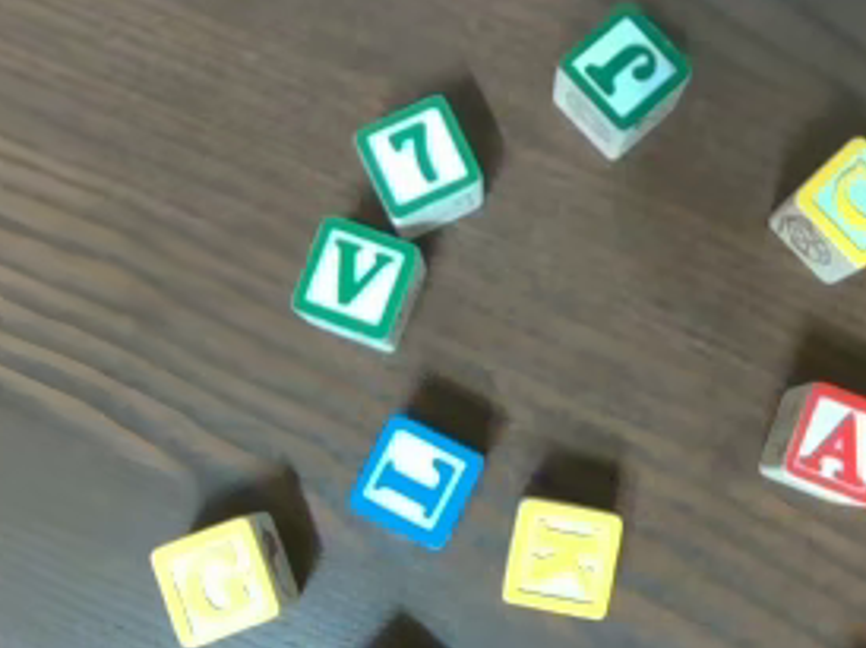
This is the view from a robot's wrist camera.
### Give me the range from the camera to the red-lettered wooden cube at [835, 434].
0.300 metres.

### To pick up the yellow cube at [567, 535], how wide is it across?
0.030 metres.

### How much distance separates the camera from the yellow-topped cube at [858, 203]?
0.304 metres.

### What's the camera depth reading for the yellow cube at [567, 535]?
0.296 metres.

